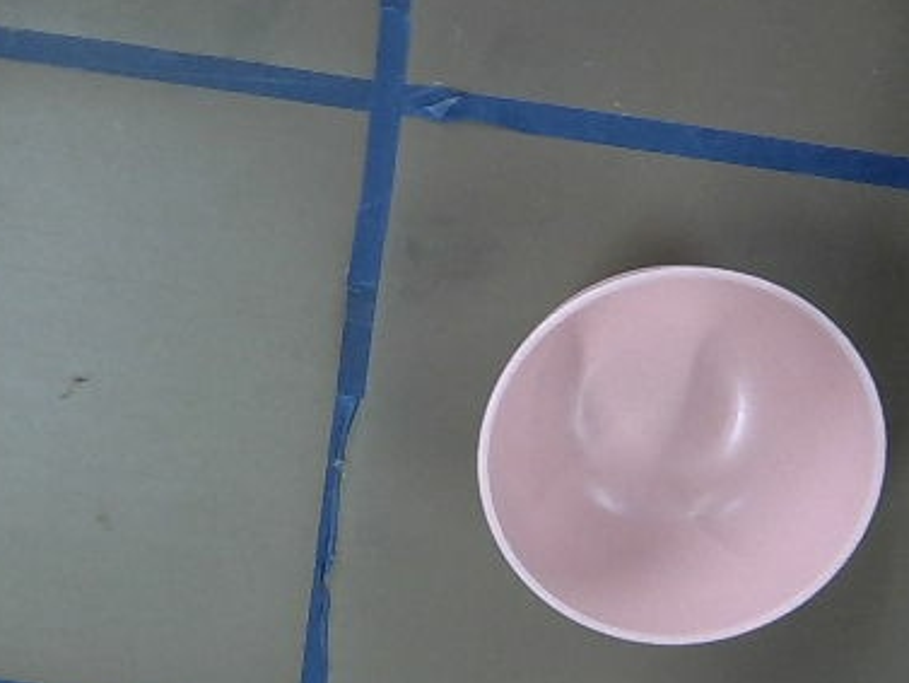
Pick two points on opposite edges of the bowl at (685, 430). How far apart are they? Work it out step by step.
True size ≈ 11.9 cm
Edge pixels: (478, 454), (883, 454)
Size in the image = 883 − 478 = 405 px
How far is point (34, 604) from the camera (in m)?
0.410
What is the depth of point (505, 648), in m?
0.413
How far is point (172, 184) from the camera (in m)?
0.362
